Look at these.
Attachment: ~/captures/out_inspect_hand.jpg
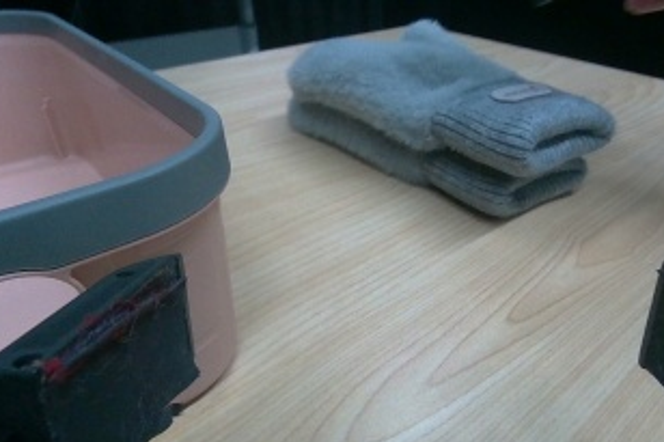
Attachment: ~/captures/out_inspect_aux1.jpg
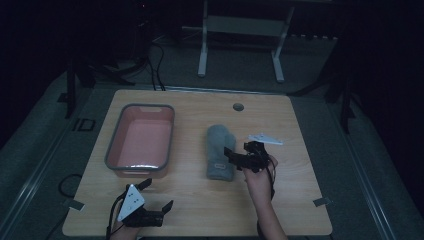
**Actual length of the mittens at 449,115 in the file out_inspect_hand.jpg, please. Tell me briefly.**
20.3 cm end to end.

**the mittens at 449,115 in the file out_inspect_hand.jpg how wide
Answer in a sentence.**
It measures about 9.3 cm.

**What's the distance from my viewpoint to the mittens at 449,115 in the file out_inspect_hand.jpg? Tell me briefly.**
Maybe 25.0 cm.

